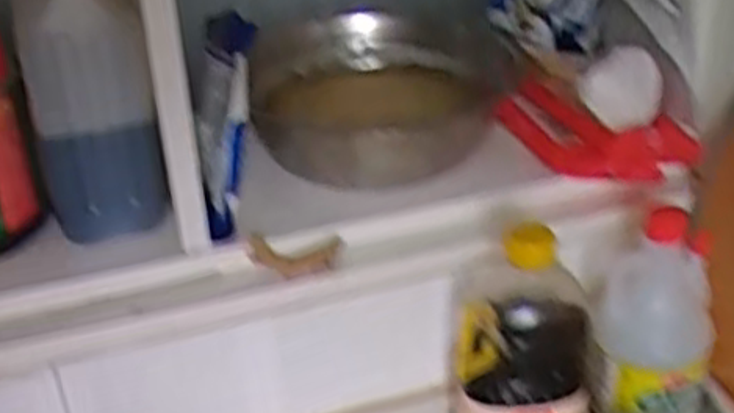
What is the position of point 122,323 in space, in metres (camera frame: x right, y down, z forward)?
(-0.170, 0.081, 0.676)

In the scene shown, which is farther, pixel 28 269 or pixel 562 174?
pixel 562 174

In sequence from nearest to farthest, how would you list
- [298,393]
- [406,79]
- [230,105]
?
[230,105] → [298,393] → [406,79]

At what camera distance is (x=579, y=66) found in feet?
2.40

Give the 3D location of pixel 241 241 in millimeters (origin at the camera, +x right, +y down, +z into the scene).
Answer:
(-91, 26, 707)

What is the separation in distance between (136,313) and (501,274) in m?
0.27

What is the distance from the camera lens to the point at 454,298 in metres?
0.74

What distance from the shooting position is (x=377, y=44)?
894mm

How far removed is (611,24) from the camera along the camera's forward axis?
796 mm

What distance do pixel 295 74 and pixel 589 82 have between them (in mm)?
276

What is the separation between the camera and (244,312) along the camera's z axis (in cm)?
69.6

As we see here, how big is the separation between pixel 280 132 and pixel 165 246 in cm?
12.5

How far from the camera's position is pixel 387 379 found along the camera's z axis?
76.3cm

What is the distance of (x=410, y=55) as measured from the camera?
892mm

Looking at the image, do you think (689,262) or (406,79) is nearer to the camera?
(689,262)

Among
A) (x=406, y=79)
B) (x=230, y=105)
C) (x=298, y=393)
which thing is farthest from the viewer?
(x=406, y=79)

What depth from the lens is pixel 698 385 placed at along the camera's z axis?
73.3 centimetres

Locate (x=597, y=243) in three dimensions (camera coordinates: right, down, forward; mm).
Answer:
(179, 29, 758)

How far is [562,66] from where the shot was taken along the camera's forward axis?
740 mm

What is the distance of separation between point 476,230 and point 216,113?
0.21m

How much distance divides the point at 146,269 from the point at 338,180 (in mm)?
162

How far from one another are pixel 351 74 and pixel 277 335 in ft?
0.93
